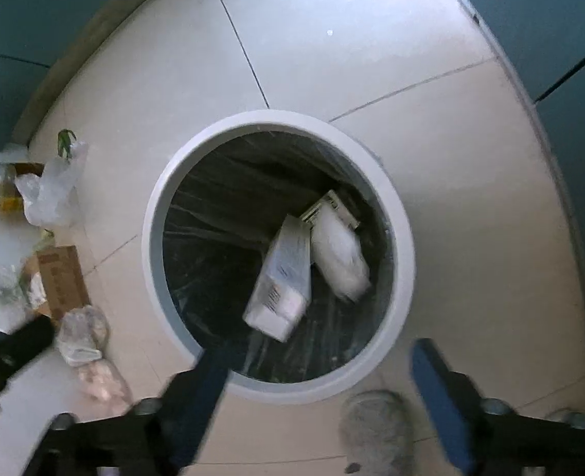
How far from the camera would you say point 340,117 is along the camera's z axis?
43.4cm

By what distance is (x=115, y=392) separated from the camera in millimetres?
673

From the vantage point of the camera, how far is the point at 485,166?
1.184 ft

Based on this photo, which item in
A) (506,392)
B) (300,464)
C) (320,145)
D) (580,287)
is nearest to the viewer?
(320,145)

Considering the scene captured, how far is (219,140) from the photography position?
0.845 ft

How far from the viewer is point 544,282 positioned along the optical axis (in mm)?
339

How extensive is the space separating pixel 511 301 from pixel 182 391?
1.427ft

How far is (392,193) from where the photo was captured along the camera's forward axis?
0.611ft

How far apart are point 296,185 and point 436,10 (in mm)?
344

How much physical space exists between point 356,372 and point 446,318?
10.16 inches

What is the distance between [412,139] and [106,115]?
0.663 metres

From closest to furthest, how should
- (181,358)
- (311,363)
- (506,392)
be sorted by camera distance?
(311,363)
(506,392)
(181,358)

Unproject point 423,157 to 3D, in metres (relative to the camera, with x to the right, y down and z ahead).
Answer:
(0.172, -0.109, 0.394)

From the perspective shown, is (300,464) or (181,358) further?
(181,358)

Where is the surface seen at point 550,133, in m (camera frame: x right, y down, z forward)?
(0.294, -0.128, 0.269)

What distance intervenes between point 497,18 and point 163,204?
41.8 centimetres

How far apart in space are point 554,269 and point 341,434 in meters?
0.419

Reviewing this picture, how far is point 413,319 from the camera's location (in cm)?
42.1

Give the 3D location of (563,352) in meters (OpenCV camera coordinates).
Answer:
(0.399, 0.165, 0.328)

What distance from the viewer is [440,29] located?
35.5 centimetres

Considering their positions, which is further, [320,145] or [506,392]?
[506,392]

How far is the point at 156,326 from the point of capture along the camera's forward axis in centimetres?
61.9

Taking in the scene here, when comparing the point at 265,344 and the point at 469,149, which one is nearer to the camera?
the point at 265,344
